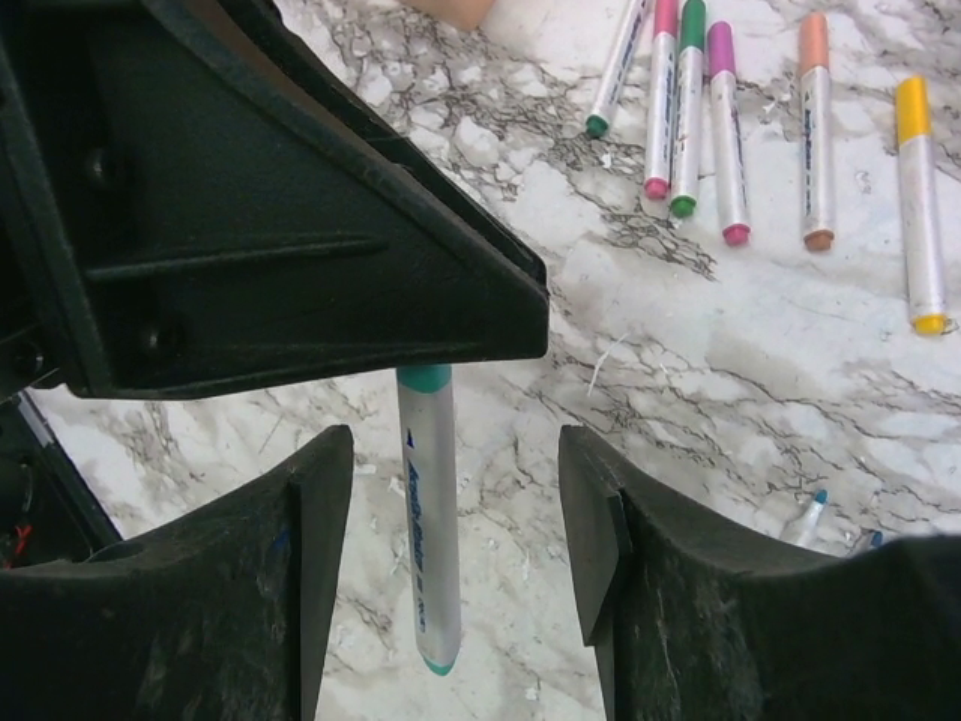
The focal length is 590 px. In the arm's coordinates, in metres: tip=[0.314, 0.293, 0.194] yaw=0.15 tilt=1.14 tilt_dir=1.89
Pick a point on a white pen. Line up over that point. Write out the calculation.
White pen: at (425, 391)
Going straight down, the gripper lands at: (456, 435)
Gap right in the picture ≈ 0.002 m
Gap up in the picture ≈ 0.007 m
Picture right, in the arm's axes = (cos(yaw), sin(yaw)) = (cos(0.15), sin(0.15)) = (0.989, 0.149)
Picture up, in the arm's axes = (-sin(yaw), cos(yaw)) = (-0.149, 0.989)
Move = gap right * picture right + gap up * picture up = 0.002 * (0.989, 0.149) + 0.007 * (-0.149, 0.989) = (0.001, 0.007) m
Goal = tip + move = (0.314, 0.293) + (0.001, 0.007) = (0.315, 0.300) m
Length of the move = sqrt(0.001^2 + 0.007^2) = 0.007 m
Lined up to begin with (within 0.02 m)? 0.007 < 0.02, so yes
